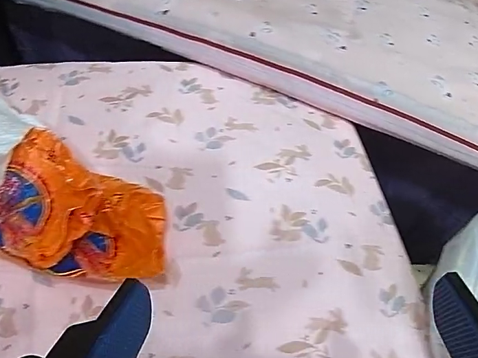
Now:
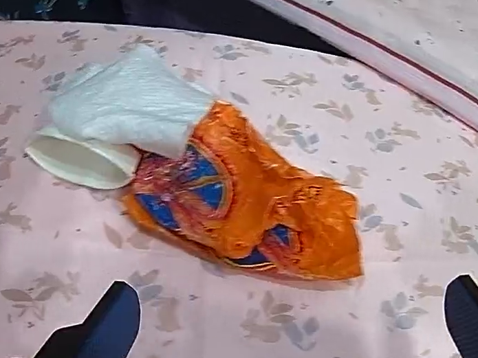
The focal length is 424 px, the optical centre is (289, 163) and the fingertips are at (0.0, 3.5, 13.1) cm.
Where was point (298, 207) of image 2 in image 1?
[106, 214]
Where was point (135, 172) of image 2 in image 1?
out of view
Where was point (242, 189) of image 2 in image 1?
[56, 205]
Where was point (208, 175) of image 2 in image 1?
[31, 196]
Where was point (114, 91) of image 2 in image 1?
out of view
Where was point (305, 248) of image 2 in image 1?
[119, 252]
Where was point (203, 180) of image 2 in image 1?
[28, 201]
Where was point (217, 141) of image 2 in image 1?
[37, 165]
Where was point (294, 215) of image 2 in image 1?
[105, 223]
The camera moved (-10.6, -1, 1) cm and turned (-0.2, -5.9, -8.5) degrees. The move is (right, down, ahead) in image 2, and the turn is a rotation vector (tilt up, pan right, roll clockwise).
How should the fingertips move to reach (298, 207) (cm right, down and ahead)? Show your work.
Same point in image 1: (106, 214)
Lens distortion: too large to triangulate
Estimated depth: about 26.8 cm
Right of the camera = (x - centre x) * depth / focal length = (298 - 289) * 26.8 / 424 = 0.6 cm
Down from the camera = (y - centre y) * depth / focal length = (207 - 163) * 26.8 / 424 = 2.8 cm
Offset = (right, down, depth) - fingertips = (0.6, 2.8, 26.8) - (0.0, 3.5, 13.1) = (0.6, -0.7, 13.7) cm
Between the fingers? no
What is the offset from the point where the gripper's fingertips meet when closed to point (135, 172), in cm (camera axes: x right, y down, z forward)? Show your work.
Same point in image 1: out of view, so can't triangulate
Estimated depth: about 25.1 cm
Right of the camera: about -9.6 cm
Down from the camera: about 0.6 cm
Offset = (right, down, depth) - fingertips = (-9.6, 0.6, 25.1) - (0.0, 3.5, 13.1) = (-9.6, -2.9, 12.0) cm
Between the fingers? no
